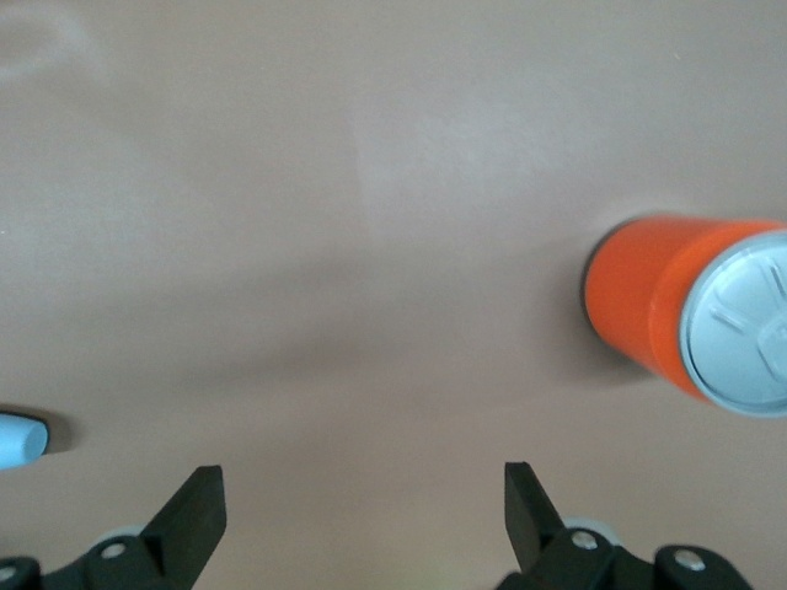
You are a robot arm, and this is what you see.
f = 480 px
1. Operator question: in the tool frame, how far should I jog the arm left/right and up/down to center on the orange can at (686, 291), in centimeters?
Right: 26.6cm, then up: 3.5cm
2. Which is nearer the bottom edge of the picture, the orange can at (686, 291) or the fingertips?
The fingertips
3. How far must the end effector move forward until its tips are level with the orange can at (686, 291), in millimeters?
251mm
